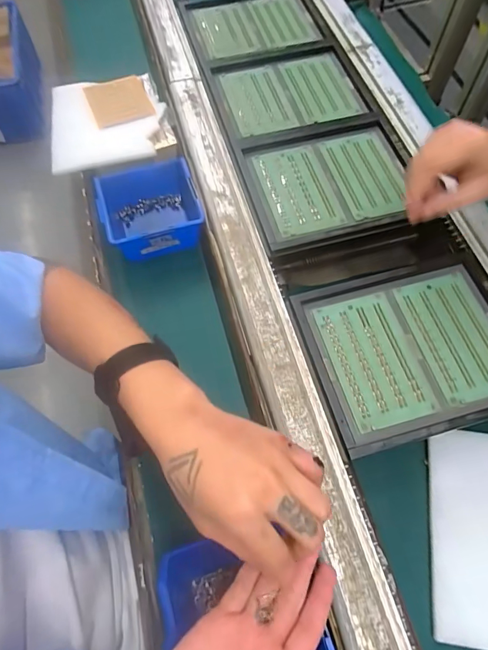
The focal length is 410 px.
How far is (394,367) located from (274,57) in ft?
1.707

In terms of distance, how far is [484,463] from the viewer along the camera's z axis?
1.545 feet

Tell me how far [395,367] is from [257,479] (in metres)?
0.224

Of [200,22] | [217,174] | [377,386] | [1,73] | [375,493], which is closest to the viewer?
[377,386]

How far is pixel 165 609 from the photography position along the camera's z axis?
1.136 feet

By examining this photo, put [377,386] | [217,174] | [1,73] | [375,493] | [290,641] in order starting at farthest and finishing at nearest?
[1,73] → [217,174] → [375,493] → [377,386] → [290,641]

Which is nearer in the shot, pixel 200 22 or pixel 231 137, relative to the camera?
pixel 231 137

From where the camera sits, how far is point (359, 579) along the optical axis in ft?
1.103

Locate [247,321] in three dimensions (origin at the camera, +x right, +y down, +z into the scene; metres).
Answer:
(0.003, -0.003, 0.444)

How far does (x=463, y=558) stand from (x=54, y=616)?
1.320 ft

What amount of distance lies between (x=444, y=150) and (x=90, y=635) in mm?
547

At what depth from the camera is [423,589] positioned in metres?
0.433

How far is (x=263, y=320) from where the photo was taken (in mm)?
441

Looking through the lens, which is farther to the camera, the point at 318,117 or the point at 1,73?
the point at 1,73

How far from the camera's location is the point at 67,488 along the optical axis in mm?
317

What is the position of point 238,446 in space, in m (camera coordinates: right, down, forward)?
(-0.004, 0.085, 0.290)

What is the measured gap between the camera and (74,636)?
35.1cm

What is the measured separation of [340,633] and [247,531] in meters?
0.148

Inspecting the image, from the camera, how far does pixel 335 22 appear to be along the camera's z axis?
2.236 feet

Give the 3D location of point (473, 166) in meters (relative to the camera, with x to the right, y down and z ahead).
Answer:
(0.208, -0.144, 0.375)

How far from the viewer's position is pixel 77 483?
32.6 centimetres

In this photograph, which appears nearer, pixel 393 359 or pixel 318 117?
pixel 393 359

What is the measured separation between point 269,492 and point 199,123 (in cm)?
49.6
